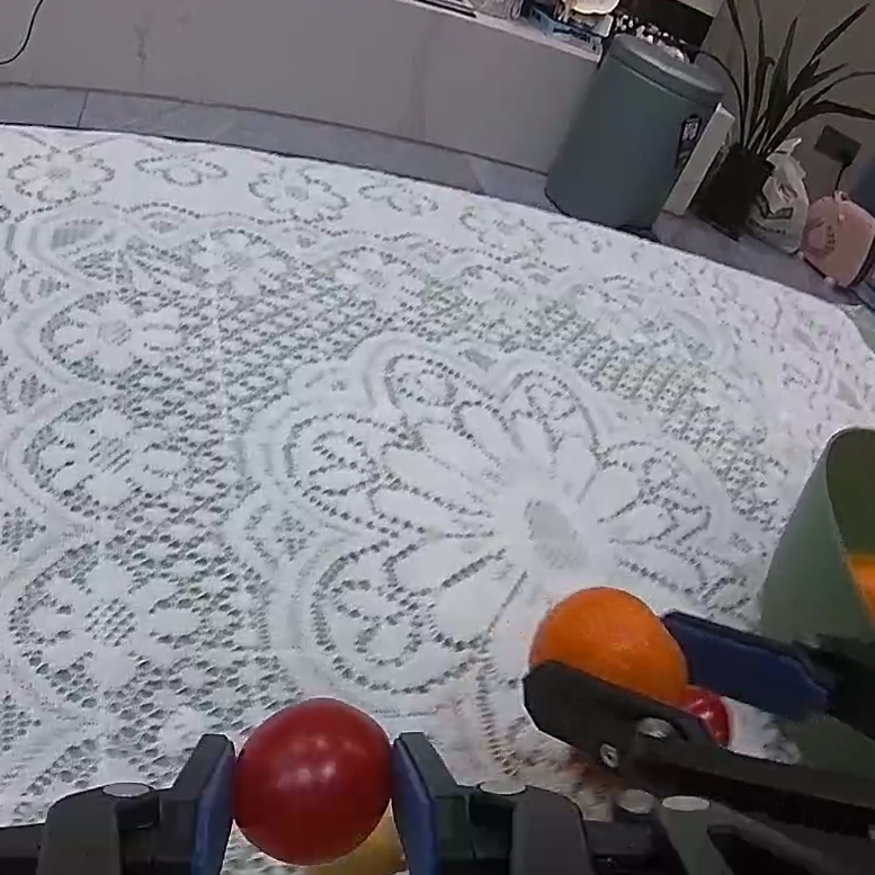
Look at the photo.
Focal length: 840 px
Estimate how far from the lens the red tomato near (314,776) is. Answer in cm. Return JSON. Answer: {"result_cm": 14.8}
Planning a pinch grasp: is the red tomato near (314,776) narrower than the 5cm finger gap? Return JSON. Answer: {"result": true}
